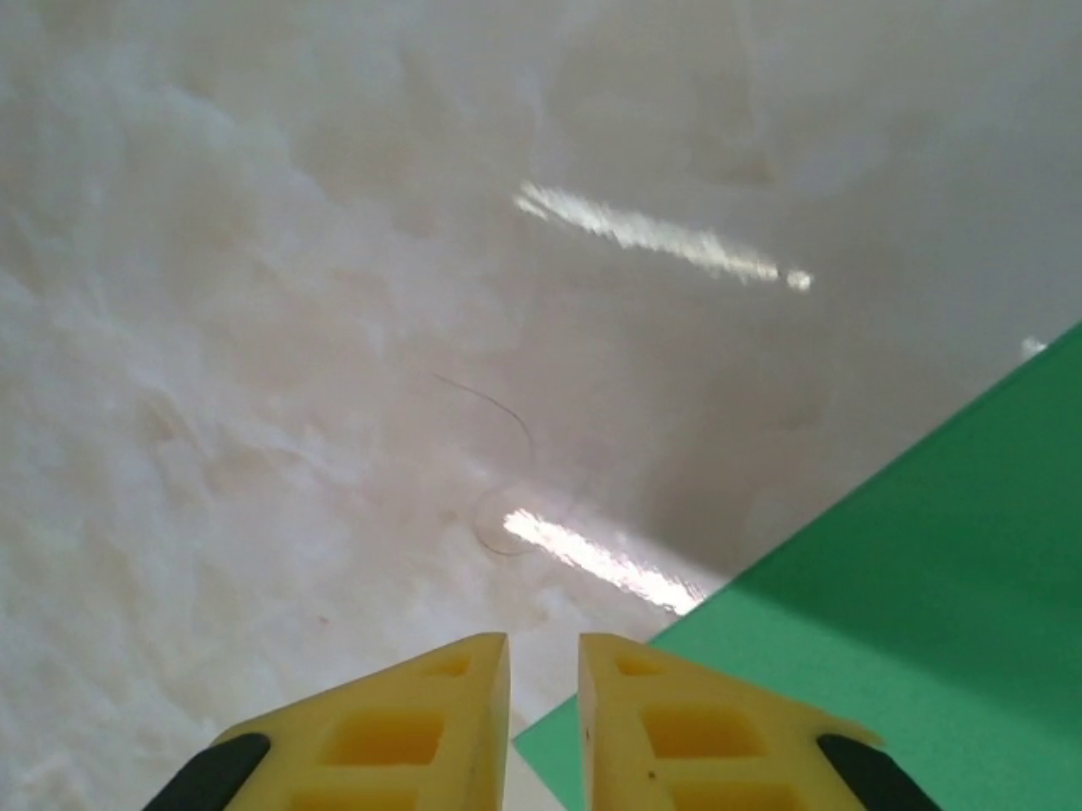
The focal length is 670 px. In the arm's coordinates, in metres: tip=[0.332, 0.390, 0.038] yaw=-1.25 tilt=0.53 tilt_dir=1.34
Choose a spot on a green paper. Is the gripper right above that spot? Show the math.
Green paper: pixel (918, 615)
Where the gripper would land: (612, 588)
Error right in the image ≈ 0.047 m
Error up in the image ≈ 0.004 m
Image right, in the arm's axes = (cos(yaw), sin(yaw)) = (cos(-1.25), sin(-1.25)) = (0.315, -0.949)
Image up, in the arm's axes = (-sin(yaw), cos(yaw)) = (0.949, 0.315)
Move = error right × image right + error up × image up = 0.047 × (0.315, -0.949) + 0.004 × (0.949, 0.315) = (0.019, -0.043) m
New position = tip + move = (0.332, 0.390) + (0.019, -0.043) = (0.351, 0.347) m
Distance to move = √(0.019² + (-0.043)²) = 0.047 m
Lined up (within 0.02 m)? 0.047 ≥ 0.02, so no
